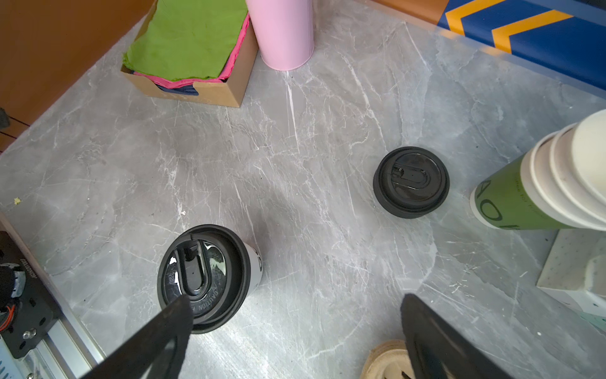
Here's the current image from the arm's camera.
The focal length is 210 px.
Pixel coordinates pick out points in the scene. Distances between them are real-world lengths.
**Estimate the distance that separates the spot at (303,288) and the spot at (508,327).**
24.5 cm

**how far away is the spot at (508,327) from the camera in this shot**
25.1 cm

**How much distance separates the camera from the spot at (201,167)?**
36.1 cm

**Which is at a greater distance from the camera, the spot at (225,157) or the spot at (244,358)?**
the spot at (225,157)

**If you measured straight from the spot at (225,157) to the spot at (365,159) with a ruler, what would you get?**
23.0 cm

